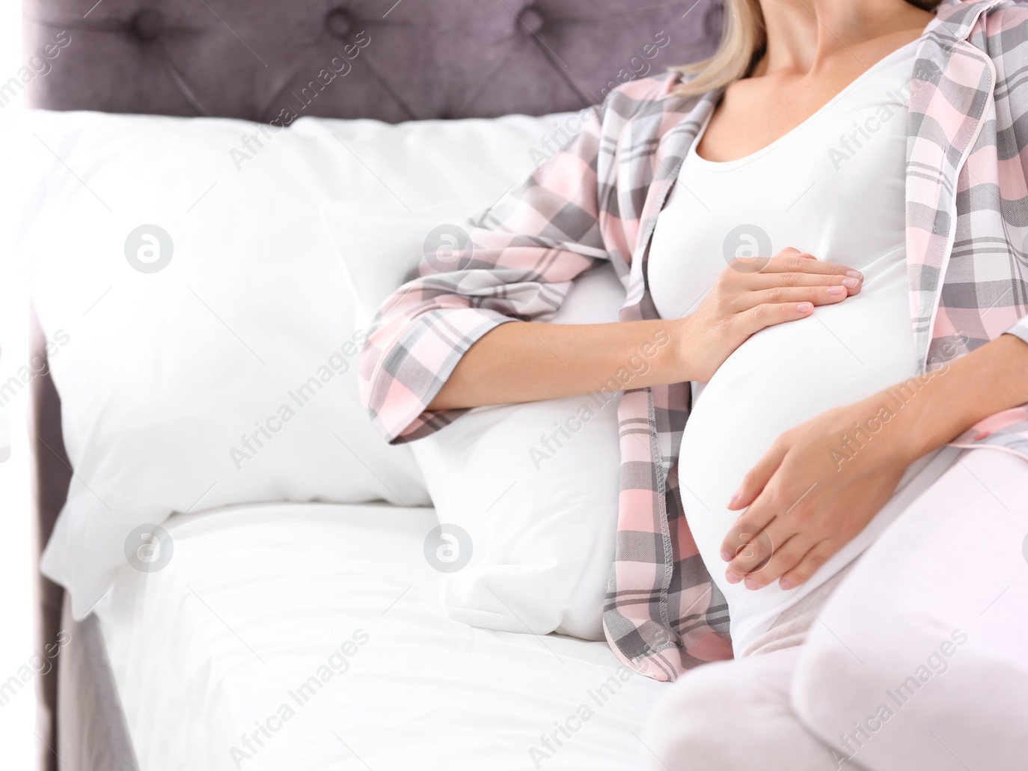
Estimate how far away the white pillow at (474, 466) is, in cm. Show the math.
Endpoints: (455, 220), (455, 620)
Actual size ≈ 33.8 cm
Size in the image = 620 − 220 = 400 px
Focal length ≈ 2750 px
Depth = focal length × actual size / size in the image = 2750 × 33.8 / 400 = 232.4 cm
